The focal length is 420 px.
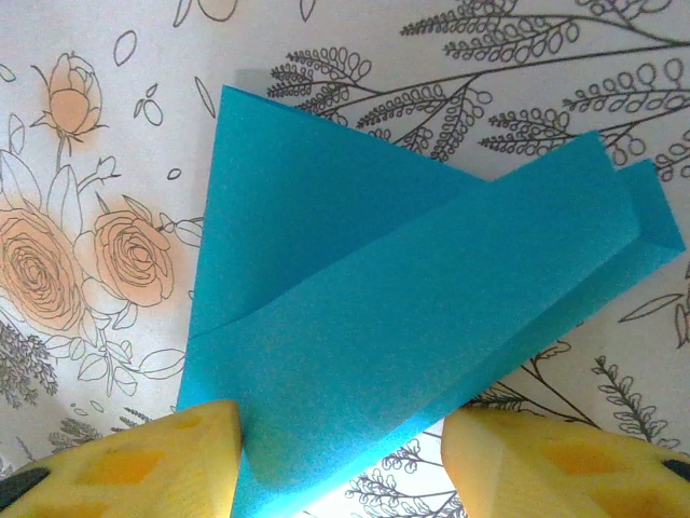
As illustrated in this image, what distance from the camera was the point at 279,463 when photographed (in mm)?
93

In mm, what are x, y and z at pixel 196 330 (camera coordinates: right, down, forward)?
(-38, 18, 104)

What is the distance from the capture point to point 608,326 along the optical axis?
0.234 ft

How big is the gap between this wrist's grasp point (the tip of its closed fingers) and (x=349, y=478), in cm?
1.4

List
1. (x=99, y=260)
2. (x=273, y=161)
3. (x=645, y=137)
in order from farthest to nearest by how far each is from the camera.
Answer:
(x=99, y=260) > (x=273, y=161) > (x=645, y=137)

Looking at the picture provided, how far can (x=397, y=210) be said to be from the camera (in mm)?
76

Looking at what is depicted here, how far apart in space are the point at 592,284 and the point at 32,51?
5.02 inches

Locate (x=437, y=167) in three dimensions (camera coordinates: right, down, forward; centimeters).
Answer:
(1.5, -1.5, 7.2)

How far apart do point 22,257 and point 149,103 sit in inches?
2.83

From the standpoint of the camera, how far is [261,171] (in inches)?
3.32

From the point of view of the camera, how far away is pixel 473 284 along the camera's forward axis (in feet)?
0.229

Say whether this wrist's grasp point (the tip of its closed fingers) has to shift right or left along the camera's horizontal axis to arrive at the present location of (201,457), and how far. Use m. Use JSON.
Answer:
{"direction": "left", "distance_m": 0.026}

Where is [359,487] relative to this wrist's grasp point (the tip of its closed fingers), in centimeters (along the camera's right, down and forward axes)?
(0.2, 2.1, 1.1)

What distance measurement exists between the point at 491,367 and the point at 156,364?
91mm

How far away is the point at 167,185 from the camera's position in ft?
0.314

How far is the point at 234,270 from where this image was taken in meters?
0.094

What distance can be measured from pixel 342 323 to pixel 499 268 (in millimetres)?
32

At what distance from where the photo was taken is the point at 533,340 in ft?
0.234

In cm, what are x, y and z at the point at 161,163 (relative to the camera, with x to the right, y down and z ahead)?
(-4.2, -2.1, 9.4)

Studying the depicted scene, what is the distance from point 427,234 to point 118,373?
0.105m

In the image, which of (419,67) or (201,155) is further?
(201,155)

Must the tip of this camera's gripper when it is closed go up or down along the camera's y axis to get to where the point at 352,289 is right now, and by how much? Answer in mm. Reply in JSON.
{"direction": "up", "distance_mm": 30}

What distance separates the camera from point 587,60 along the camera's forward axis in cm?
6.1

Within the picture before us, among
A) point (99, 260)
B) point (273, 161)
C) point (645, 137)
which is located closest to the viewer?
point (645, 137)

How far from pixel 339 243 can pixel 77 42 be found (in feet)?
0.243

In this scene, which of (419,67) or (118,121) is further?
(118,121)

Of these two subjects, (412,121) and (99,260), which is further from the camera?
(99,260)
